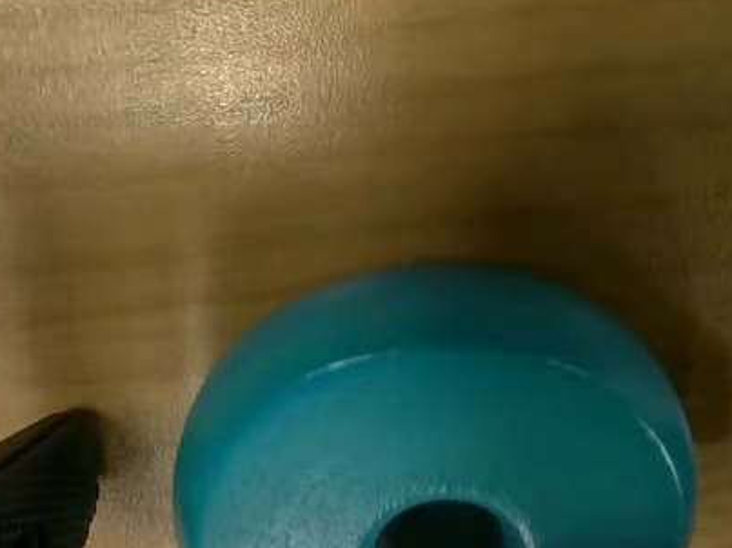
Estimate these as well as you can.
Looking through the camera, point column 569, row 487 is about 7.9 cm away.
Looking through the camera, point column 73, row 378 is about 9.7 cm away.
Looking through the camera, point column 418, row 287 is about 8.1 cm away.
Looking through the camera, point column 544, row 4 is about 7.5 cm away.
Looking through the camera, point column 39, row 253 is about 8.9 cm away.
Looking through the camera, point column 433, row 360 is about 7.3 cm away.
